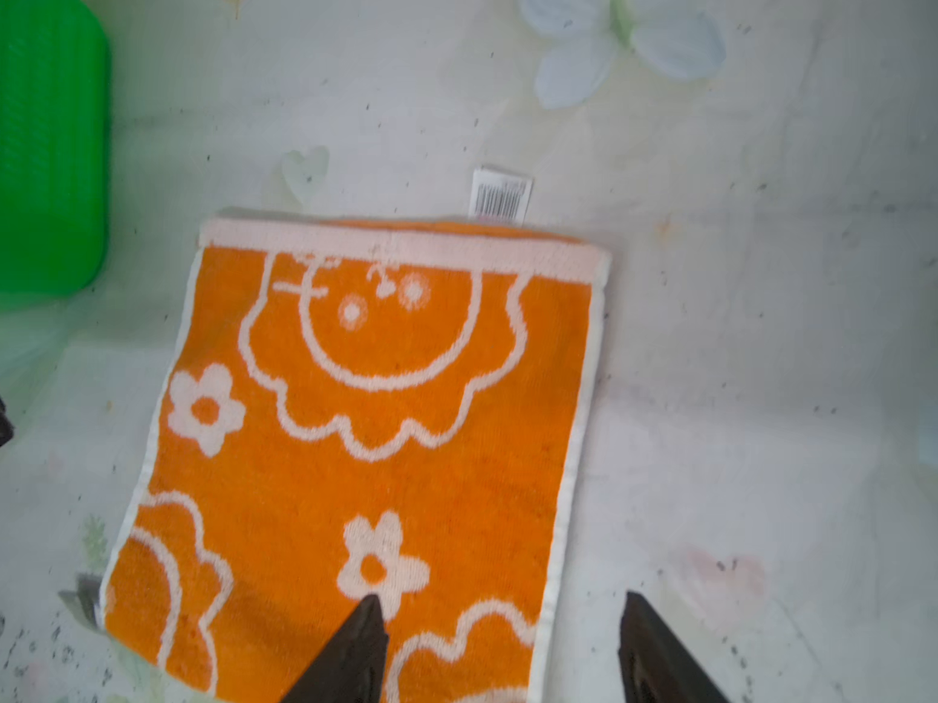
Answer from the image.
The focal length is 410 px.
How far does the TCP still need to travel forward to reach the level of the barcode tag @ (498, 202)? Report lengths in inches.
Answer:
About 6.5 in.
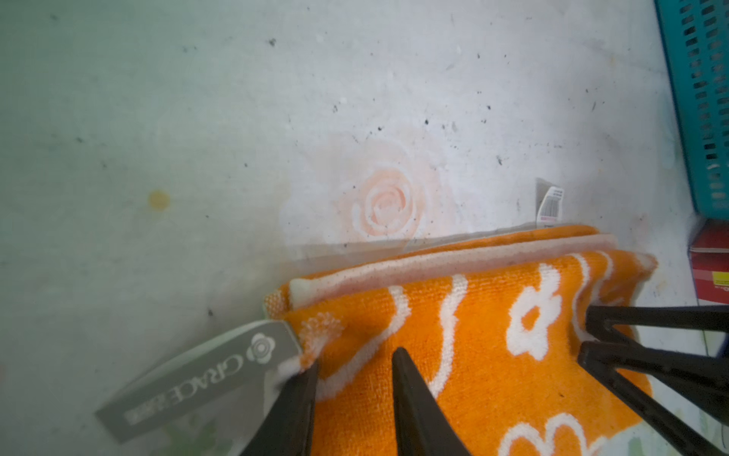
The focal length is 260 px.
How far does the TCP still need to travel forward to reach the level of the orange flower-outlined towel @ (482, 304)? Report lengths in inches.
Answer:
About 1.1 in.
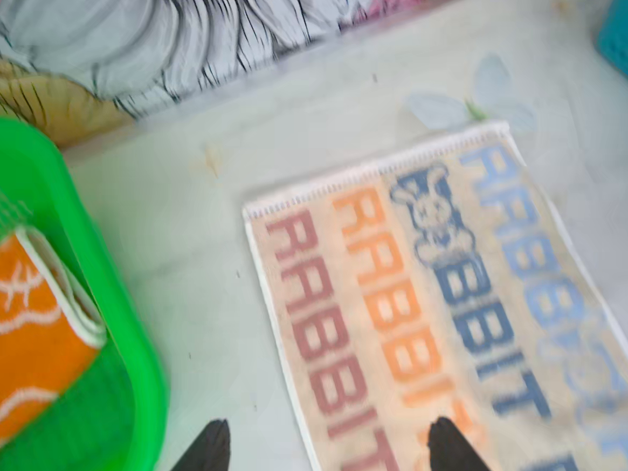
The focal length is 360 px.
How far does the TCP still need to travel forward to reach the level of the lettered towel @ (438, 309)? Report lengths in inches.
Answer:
About 7.1 in.
